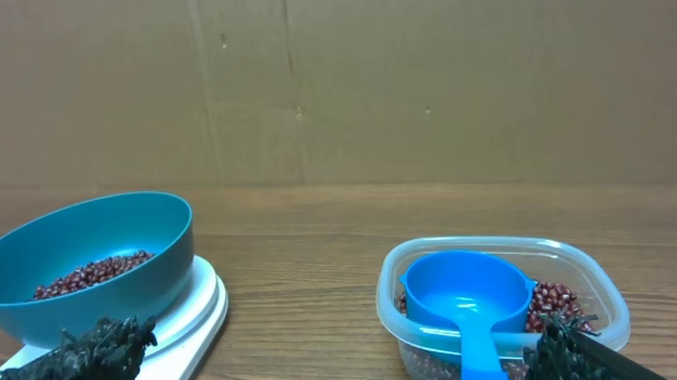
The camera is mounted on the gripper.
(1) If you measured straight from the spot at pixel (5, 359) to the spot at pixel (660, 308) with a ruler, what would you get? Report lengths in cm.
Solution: ~57 centimetres
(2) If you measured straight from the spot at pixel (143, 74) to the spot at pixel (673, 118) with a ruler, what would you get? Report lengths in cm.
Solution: ~75 centimetres
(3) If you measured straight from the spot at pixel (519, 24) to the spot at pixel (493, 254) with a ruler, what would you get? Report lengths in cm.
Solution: ~33 centimetres
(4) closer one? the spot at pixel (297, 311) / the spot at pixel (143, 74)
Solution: The spot at pixel (297, 311)
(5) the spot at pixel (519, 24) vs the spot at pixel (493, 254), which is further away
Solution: The spot at pixel (519, 24)
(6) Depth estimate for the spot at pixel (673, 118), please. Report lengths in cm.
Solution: ~52 centimetres
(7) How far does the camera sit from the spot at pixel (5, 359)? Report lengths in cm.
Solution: ~36 centimetres
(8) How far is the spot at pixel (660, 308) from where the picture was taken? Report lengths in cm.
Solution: ~34 centimetres
